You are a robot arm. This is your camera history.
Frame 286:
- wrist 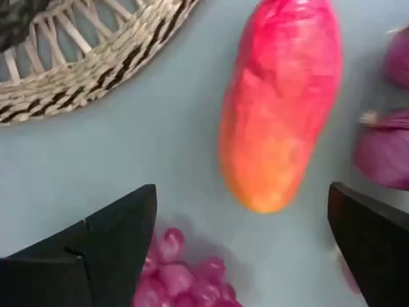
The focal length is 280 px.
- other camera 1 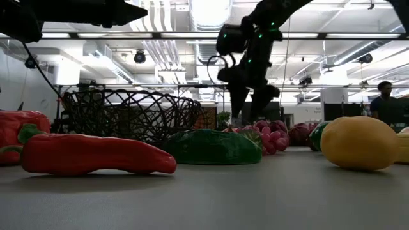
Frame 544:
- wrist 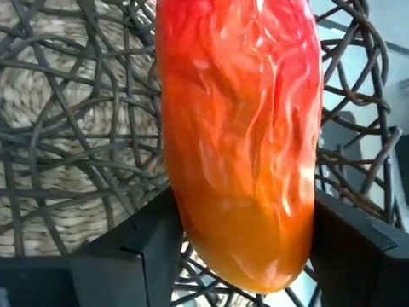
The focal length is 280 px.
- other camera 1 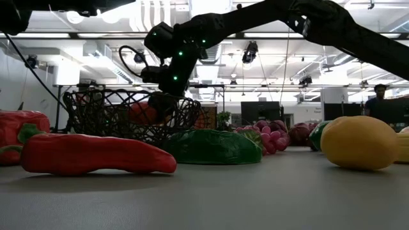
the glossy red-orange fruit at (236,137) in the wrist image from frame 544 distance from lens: 7.2 cm
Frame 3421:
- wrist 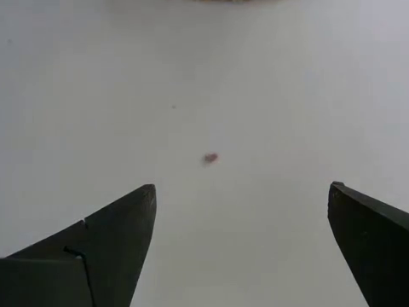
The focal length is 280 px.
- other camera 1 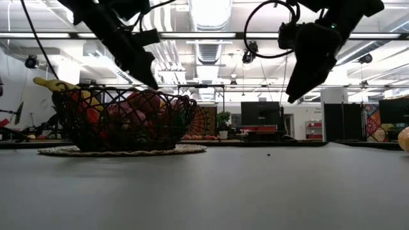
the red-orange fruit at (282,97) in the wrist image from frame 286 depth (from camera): 12.2 cm
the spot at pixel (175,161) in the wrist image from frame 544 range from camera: 7.9 cm
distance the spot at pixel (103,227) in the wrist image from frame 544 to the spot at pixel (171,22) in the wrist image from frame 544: 12.0 cm
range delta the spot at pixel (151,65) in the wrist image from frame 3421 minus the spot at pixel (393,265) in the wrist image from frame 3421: 17.4 cm
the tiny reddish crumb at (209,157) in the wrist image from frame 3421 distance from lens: 21.9 cm
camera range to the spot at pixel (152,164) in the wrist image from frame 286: 18.7 cm
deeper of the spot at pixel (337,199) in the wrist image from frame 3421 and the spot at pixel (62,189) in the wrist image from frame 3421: The spot at pixel (62,189) in the wrist image from frame 3421
